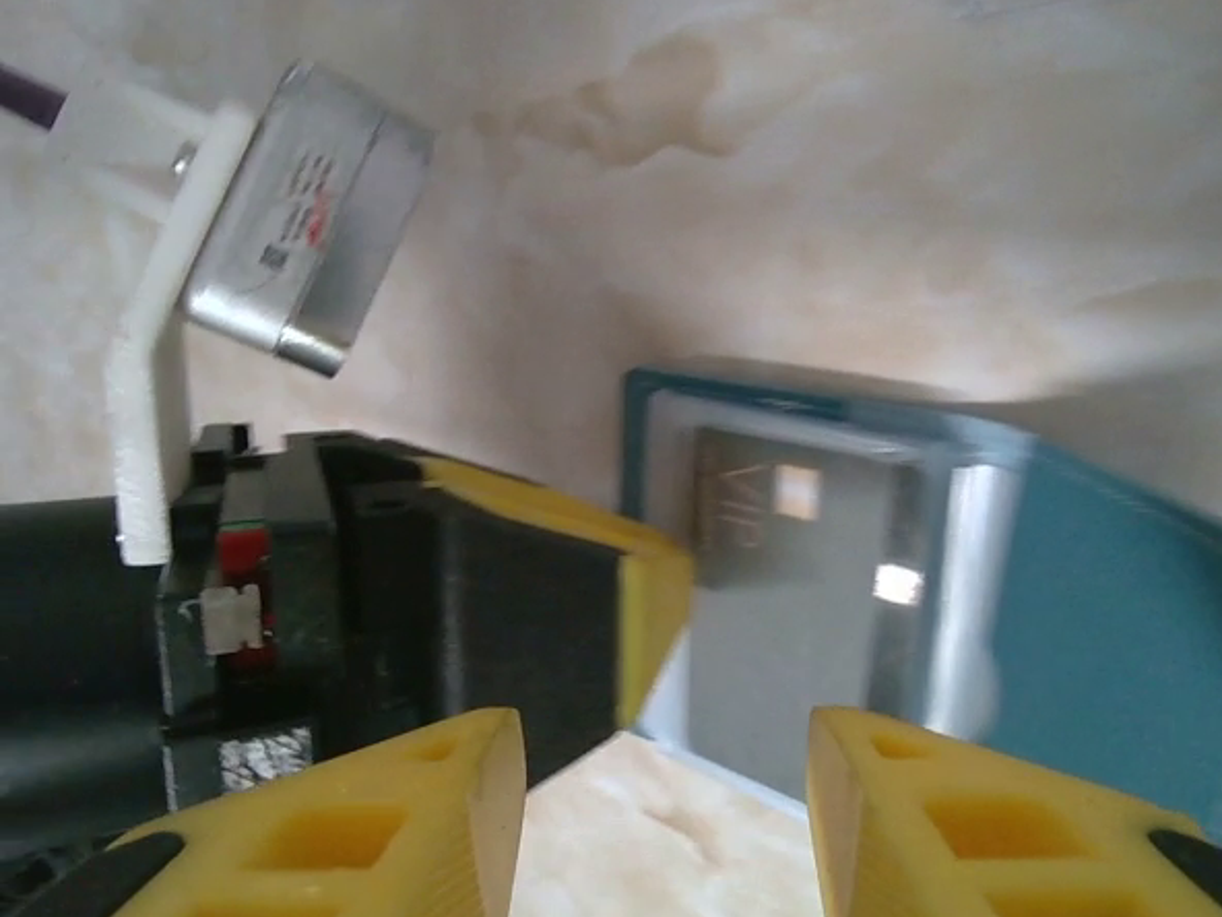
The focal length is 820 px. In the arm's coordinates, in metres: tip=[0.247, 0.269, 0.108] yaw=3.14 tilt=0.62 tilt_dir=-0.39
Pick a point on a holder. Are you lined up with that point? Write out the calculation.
Holder: pixel (1126, 637)
Where the gripper would land, going straight down: (910, 520)
Offset right in the image ≈ 0.042 m
Offset up in the image ≈ -0.016 m
Image right, in the arm's axes = (cos(yaw), sin(yaw)) = (cos(3.14), sin(3.14)) = (-1.000, 0.002)
Image up, in the arm's axes = (-sin(yaw), cos(yaw)) = (-0.002, -1.000)
Move = offset right × image right + offset up × image up = 0.042 × (-1.000, 0.002) + (-0.016) × (-0.002, -1.000) = (-0.042, 0.016) m
Target = tip + move = (0.247, 0.269) + (-0.042, 0.016) = (0.205, 0.285) m
Distance to move = √((-0.042)² + 0.016²) = 0.045 m
Lined up (within 0.02 m)? 0.045 ≥ 0.02, so no
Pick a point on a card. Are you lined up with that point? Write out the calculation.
Card: pixel (795, 595)
Where the gripper would land, going straight down: (910, 520)
Offset right in the image ≈ -0.024 m
Offset up in the image ≈ -0.022 m
Image right, in the arm's axes = (cos(yaw), sin(yaw)) = (cos(3.14), sin(3.14)) = (-1.000, 0.002)
Image up, in the arm's axes = (-sin(yaw), cos(yaw)) = (-0.002, -1.000)
Move = offset right × image right + offset up × image up = -0.024 × (-1.000, 0.002) + (-0.022) × (-0.002, -1.000) = (0.024, 0.022) m
Target = tip + move = (0.247, 0.269) + (0.024, 0.022) = (0.271, 0.291) m
Distance to move = √(0.024² + 0.022²) = 0.033 m
Lined up (within 0.02 m)? 0.033 ≥ 0.02, so no
